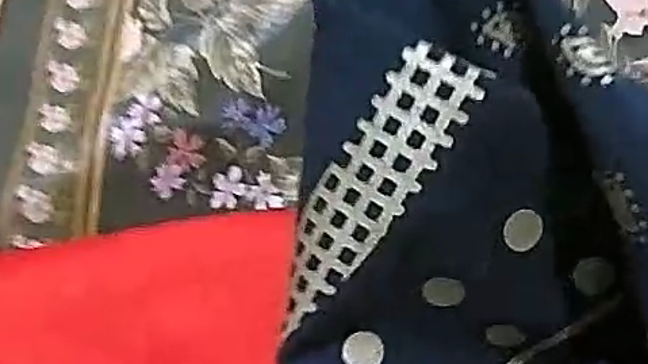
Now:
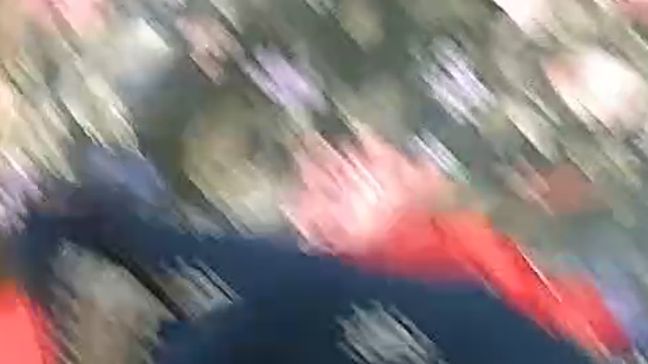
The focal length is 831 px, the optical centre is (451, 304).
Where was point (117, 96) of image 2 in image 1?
[242, 39]
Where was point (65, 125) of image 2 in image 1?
[192, 64]
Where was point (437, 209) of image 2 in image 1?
hidden
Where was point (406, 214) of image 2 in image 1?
hidden
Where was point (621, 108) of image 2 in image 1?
out of view
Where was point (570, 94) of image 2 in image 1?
out of view
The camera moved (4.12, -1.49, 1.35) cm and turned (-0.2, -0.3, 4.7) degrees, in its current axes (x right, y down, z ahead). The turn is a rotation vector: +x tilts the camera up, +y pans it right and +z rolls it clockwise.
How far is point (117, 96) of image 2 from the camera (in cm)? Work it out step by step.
Same point in image 1: (242, 39)
Lens distortion: too large to triangulate
Depth by eye ≈ 28.3 cm
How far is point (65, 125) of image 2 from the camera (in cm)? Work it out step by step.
Same point in image 1: (192, 64)
Lens distortion: too large to triangulate
Depth by eye ≈ 27.6 cm
